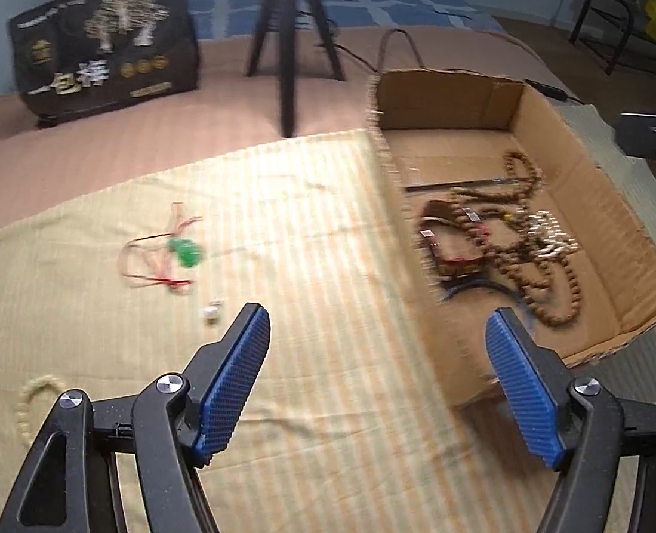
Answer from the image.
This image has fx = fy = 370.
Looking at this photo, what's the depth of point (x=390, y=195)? It's roughly 24.2 cm from the lens.
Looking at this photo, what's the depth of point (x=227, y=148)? It's roughly 31.7 cm from the lens.
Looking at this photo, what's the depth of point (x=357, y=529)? It's roughly 16.4 cm from the lens.
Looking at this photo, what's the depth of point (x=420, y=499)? It's roughly 17.2 cm from the lens.
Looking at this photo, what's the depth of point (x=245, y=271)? It's roughly 24.8 cm from the lens.
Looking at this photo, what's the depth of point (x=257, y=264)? It's roughly 25.1 cm from the lens.
